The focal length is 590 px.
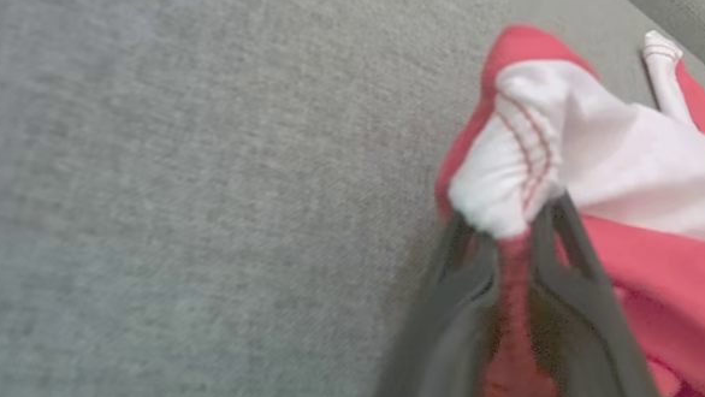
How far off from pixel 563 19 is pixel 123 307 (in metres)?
0.192

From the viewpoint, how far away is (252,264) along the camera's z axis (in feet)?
0.376

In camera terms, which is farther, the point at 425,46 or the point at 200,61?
the point at 425,46

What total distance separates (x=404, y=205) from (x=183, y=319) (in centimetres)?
5.3

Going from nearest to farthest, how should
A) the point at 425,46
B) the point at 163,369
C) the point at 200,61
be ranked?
the point at 163,369
the point at 200,61
the point at 425,46

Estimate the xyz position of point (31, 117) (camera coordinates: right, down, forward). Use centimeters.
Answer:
(-4.8, -1.3, 10.4)

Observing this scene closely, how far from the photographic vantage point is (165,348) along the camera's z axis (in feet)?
0.338

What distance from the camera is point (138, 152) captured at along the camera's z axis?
11.1cm

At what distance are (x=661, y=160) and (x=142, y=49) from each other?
0.103 m

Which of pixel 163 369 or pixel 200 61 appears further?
pixel 200 61

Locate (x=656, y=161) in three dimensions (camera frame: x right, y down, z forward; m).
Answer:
(0.062, -0.007, 0.112)

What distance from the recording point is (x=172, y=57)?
0.121 m

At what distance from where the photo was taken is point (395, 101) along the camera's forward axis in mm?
148

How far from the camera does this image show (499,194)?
92 millimetres

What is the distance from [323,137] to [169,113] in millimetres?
31

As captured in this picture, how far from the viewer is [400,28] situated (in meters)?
0.160

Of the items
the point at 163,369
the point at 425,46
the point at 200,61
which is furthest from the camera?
the point at 425,46

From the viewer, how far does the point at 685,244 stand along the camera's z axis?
11.4cm

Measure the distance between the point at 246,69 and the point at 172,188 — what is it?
0.031 m

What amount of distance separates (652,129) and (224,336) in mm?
91

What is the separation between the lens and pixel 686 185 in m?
0.113

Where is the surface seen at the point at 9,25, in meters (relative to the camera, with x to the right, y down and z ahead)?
(-0.054, -0.028, 0.107)
